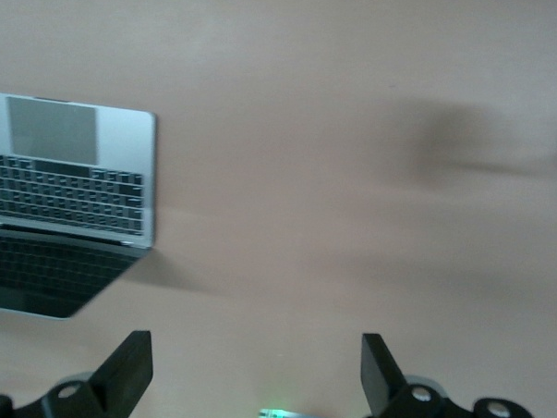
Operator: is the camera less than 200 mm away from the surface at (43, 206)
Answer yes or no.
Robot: no
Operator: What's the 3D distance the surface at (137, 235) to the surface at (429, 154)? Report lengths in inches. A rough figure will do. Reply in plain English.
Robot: As the crow flies, the surface at (137, 235) to the surface at (429, 154) is 18 in.
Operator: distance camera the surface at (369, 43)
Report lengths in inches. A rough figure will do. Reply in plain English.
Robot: Looking through the camera, the surface at (369, 43) is about 18 in away.
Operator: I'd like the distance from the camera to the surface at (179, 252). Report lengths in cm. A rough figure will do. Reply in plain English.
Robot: The range from the camera to the surface at (179, 252) is 58 cm.
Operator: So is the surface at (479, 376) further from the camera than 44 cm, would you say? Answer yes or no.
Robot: yes
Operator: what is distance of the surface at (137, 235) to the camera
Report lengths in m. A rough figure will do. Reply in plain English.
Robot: The distance between the lens and the surface at (137, 235) is 0.57 m.
